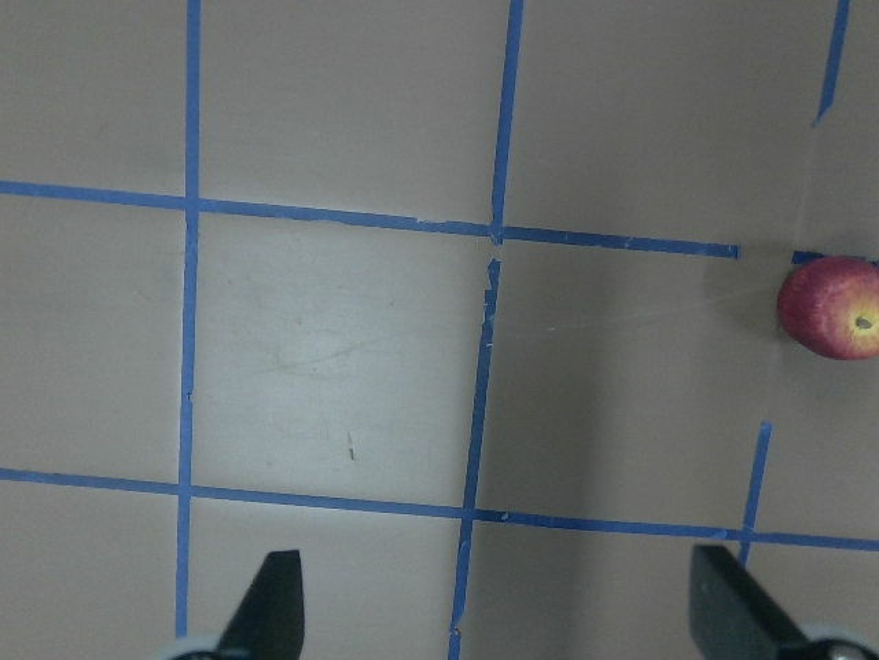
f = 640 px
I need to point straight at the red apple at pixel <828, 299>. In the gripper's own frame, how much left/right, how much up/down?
26.2 cm right and 4.8 cm up

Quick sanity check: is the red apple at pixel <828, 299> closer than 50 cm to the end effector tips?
yes

